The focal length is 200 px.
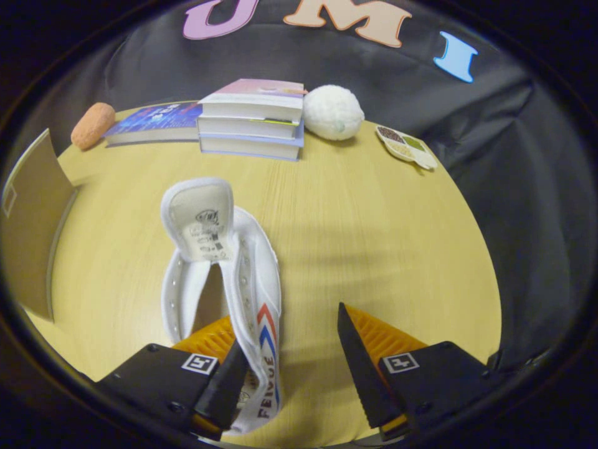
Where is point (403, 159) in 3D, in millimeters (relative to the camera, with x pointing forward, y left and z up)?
(409, -240, 174)

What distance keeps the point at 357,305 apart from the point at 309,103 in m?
0.37

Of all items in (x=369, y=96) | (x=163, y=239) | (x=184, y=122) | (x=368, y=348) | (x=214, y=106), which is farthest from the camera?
(x=369, y=96)

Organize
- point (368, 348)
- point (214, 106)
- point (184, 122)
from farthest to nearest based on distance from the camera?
point (184, 122) → point (214, 106) → point (368, 348)

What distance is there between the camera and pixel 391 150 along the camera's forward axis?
0.40m

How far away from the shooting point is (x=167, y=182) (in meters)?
0.25

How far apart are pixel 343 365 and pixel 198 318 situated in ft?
0.51

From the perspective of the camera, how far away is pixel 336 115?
313 millimetres

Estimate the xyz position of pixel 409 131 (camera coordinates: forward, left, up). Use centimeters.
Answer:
(58.7, -39.3, 38.8)

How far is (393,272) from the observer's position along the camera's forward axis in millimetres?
233

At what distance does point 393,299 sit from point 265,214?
198 millimetres

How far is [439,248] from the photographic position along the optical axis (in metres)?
0.27

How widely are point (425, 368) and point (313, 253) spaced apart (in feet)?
0.61

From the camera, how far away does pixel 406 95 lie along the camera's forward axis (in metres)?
0.47

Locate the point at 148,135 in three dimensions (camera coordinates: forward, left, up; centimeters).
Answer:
(27.5, 29.1, 20.1)

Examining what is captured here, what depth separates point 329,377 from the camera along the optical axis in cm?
14.8

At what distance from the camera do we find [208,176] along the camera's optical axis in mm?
269

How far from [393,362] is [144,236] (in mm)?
271

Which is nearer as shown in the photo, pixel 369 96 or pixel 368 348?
pixel 368 348

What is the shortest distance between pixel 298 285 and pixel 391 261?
128mm

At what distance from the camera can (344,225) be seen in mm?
263

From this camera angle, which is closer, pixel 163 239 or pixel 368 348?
pixel 368 348

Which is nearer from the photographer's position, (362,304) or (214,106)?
(362,304)
